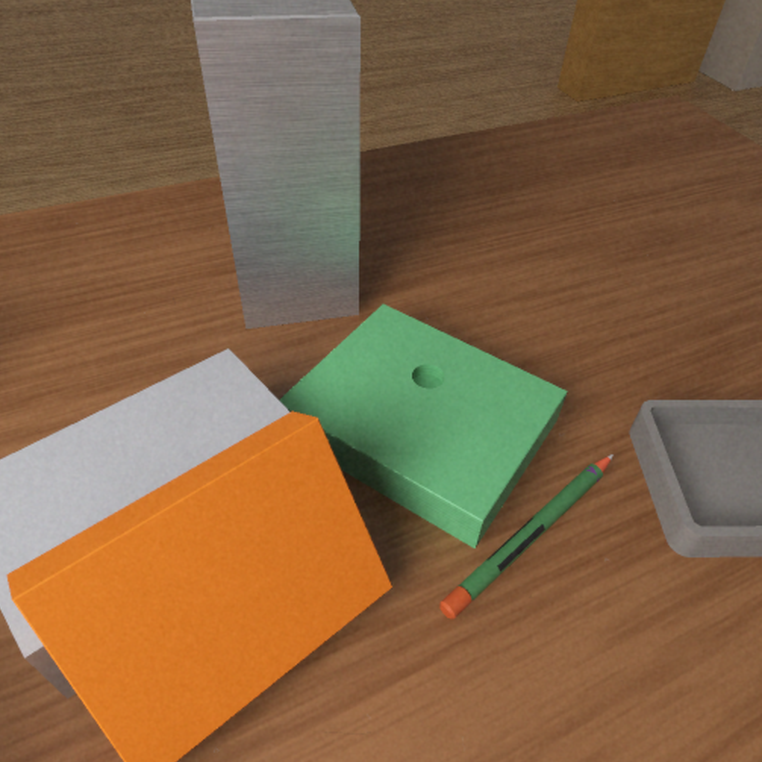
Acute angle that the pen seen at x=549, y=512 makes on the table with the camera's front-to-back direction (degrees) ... 47 deg
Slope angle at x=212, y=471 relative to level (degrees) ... 35 deg
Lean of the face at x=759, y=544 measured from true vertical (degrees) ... 0 deg
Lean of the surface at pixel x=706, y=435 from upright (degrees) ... 90 deg
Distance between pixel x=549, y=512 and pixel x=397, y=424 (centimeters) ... 7.6 cm
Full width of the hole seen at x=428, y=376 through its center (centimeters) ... 1.6 cm
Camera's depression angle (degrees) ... 47 deg
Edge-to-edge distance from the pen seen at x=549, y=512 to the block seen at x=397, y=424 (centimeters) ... 0.8 cm
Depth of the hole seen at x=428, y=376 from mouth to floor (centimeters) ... 0.7 cm
